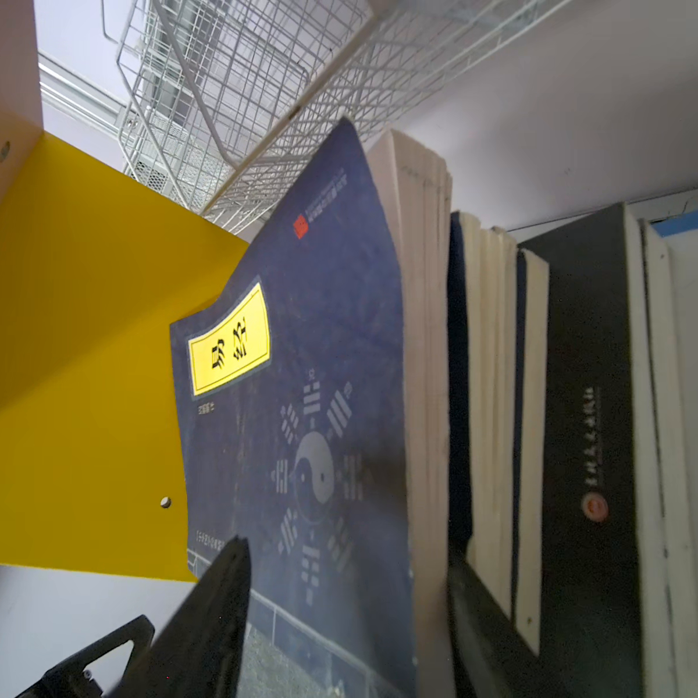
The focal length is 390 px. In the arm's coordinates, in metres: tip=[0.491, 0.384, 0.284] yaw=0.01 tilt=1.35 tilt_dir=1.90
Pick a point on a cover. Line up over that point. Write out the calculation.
Cover: at (287, 359)
Spot straight below the gripper: (341, 561)
Gap right in the image ≈ -0.008 m
Gap up in the image ≈ 0.057 m
Image right, in the arm's axes = (cos(yaw), sin(yaw)) = (cos(0.01), sin(0.01)) = (1.000, 0.010)
Image up, in the arm's axes = (-sin(yaw), cos(yaw)) = (-0.010, 1.000)
Move = gap right × image right + gap up × image up = -0.008 × (1.000, 0.010) + 0.057 × (-0.010, 1.000) = (-0.009, 0.057) m
Goal = tip + move = (0.491, 0.384) + (-0.009, 0.057) = (0.482, 0.441) m
Distance to move = √((-0.009)² + 0.057²) = 0.058 m
Lined up already (within 0.02 m)? 0.058 ≥ 0.02, so no
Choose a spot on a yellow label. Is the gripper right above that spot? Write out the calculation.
Yellow label: at (229, 350)
Spot straight below the gripper: (341, 561)
Gap right in the image ≈ -0.053 m
Gap up in the image ≈ 0.087 m
Image right, in the arm's axes = (cos(yaw), sin(yaw)) = (cos(0.01), sin(0.01)) = (1.000, 0.010)
Image up, in the arm's axes = (-sin(yaw), cos(yaw)) = (-0.010, 1.000)
Move = gap right × image right + gap up × image up = -0.053 × (1.000, 0.010) + 0.087 × (-0.010, 1.000) = (-0.054, 0.086) m
Goal = tip + move = (0.491, 0.384) + (-0.054, 0.086) = (0.437, 0.470) m
Distance to move = √((-0.054)² + 0.086²) = 0.102 m
Lined up (within 0.02 m)? 0.102 ≥ 0.02, so no
